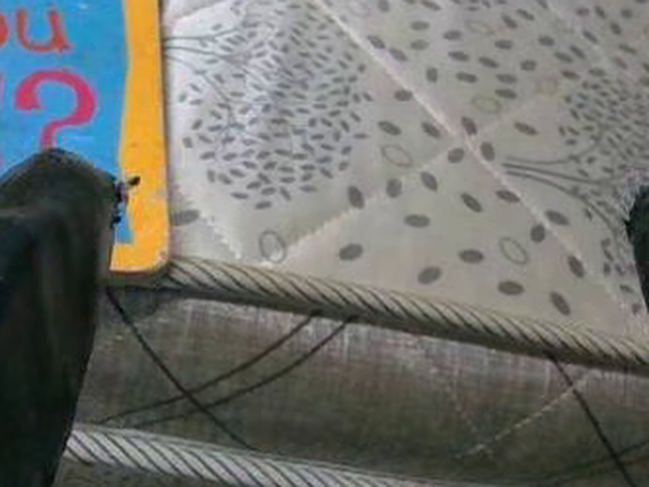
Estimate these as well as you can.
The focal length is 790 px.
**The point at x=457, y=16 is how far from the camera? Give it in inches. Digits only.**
13.2

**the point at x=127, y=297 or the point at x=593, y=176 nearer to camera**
point at x=127, y=297

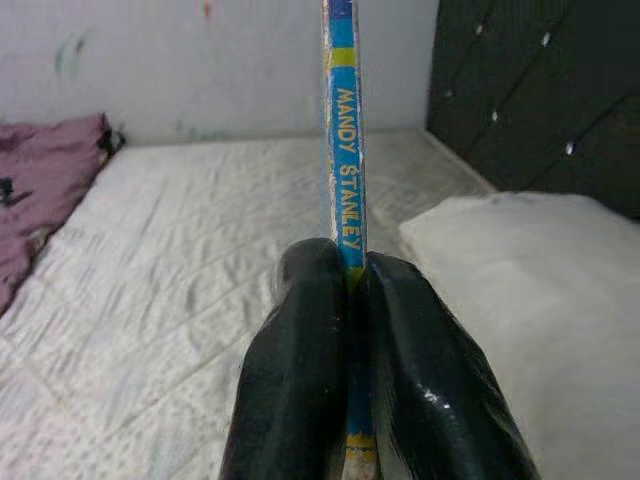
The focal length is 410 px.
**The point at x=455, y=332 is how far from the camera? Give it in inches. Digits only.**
2.6

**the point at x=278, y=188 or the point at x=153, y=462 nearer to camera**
point at x=153, y=462

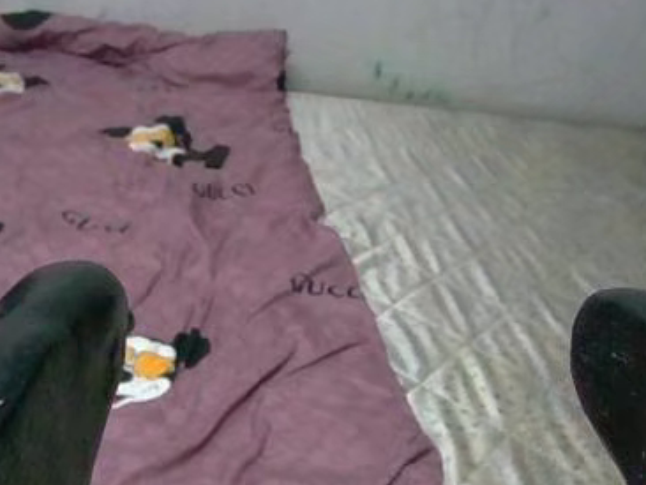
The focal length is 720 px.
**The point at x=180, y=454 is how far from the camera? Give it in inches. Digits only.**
21.4

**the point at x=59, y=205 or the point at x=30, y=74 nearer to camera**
point at x=59, y=205

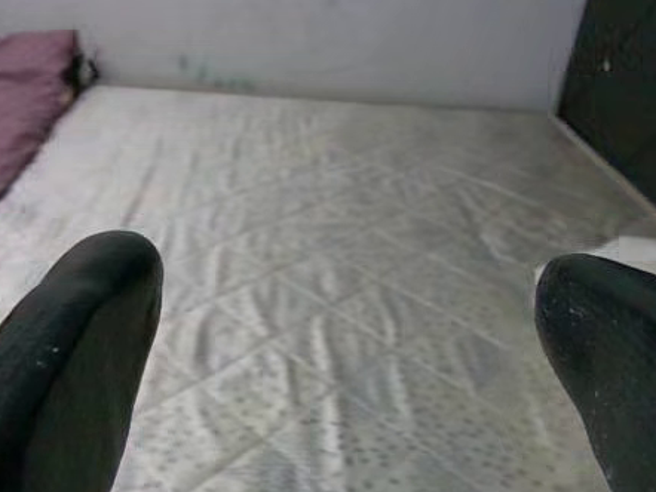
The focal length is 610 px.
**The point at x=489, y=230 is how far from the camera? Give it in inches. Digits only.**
35.9

